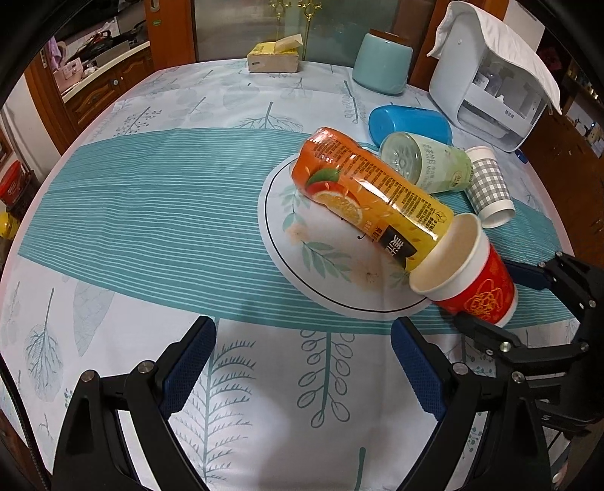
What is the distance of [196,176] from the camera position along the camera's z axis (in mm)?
215

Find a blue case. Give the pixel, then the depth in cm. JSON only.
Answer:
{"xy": [411, 123], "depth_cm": 22.0}

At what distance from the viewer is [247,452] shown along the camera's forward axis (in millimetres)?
114

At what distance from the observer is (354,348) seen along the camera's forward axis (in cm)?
15.6

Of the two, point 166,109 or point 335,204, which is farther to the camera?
point 166,109

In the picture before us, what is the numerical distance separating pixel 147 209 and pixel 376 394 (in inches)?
10.21

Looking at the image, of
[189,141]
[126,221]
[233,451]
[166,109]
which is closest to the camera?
[233,451]

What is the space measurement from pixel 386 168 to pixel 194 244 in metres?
0.164

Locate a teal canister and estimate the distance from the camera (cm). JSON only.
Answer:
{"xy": [383, 64], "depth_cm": 30.8}

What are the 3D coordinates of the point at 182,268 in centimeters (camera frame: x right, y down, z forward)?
(-9.5, 1.0, 17.0)

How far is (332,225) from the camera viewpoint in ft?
0.659

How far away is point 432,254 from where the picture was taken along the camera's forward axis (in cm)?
14.7

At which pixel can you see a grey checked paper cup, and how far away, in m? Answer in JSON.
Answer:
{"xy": [489, 185], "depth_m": 0.193}

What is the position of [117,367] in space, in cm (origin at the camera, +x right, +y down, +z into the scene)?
(-14.5, 8.8, 12.5)

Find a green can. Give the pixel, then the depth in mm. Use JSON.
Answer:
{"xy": [430, 162], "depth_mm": 176}

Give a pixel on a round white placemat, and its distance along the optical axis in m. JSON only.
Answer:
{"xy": [302, 241], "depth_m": 0.192}

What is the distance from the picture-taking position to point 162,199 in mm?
199

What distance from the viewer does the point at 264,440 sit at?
0.120 m

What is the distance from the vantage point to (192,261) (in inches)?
6.84

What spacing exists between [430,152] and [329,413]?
233 mm

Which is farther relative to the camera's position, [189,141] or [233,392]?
[189,141]

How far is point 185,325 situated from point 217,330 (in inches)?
0.98
